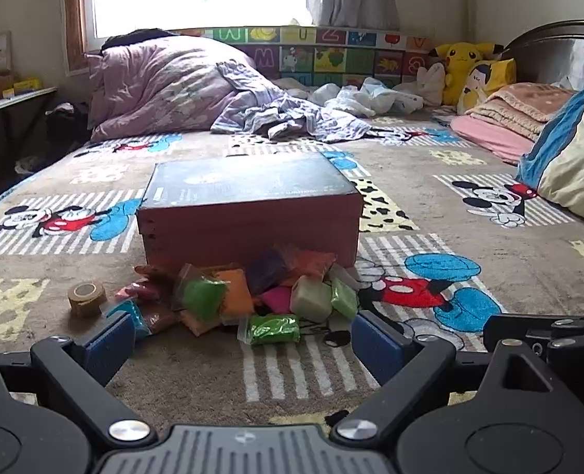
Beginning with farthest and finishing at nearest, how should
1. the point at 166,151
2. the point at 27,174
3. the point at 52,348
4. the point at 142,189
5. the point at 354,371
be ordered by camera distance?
the point at 27,174 > the point at 166,151 > the point at 142,189 > the point at 354,371 > the point at 52,348

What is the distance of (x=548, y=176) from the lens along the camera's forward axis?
75.6 centimetres

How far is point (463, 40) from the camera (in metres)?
1.969

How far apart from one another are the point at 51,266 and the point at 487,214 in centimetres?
80.2

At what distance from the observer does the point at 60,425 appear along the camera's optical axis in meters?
0.054

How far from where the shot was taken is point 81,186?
843 millimetres

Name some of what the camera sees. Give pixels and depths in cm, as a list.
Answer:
- tape roll (86,293): 42.1 cm
- dark lid (248,195): 48.1 cm
- green packet (274,328): 40.8 cm
- purple duvet (169,86): 135.4 cm

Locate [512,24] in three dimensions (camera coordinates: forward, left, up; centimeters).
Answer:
(157.0, -119.9, 107.9)

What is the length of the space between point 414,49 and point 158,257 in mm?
2009

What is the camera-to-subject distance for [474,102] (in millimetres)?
1602

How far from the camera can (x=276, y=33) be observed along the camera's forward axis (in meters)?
1.785

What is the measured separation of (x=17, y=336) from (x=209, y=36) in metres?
1.780

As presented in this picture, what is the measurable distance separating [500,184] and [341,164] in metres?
0.418

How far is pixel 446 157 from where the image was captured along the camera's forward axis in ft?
3.500

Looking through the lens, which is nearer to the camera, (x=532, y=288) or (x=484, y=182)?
(x=532, y=288)

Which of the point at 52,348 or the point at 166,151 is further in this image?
the point at 166,151

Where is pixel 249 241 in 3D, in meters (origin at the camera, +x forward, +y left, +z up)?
(0.482, 0.052, -0.005)

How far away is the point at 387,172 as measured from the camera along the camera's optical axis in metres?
0.932
